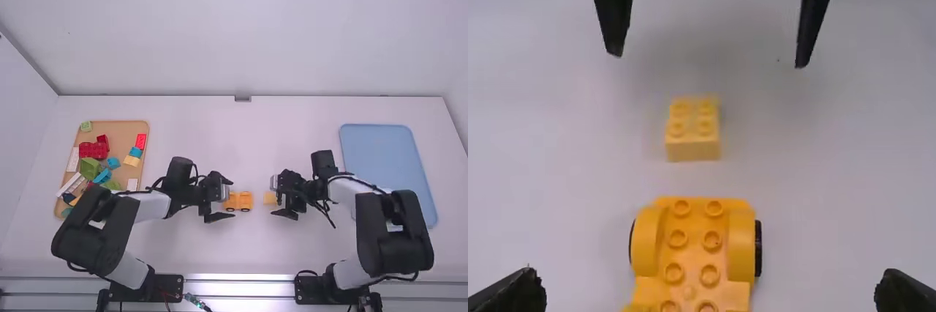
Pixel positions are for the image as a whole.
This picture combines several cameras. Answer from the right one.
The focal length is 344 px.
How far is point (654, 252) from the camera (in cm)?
15.0
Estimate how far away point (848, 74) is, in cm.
24.5
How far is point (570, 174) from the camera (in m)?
0.215
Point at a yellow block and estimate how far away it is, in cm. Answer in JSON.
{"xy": [693, 130], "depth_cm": 20.2}
